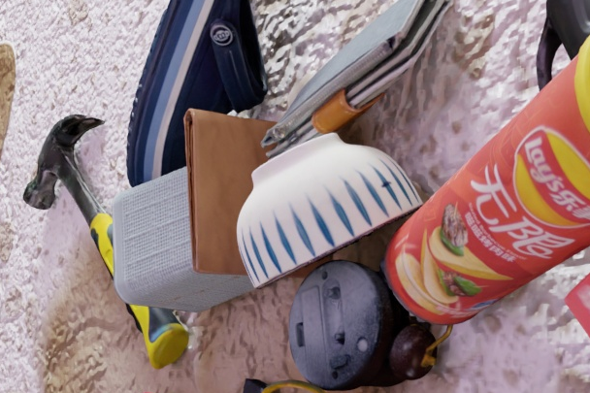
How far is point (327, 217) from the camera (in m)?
0.515
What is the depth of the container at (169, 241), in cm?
67.0
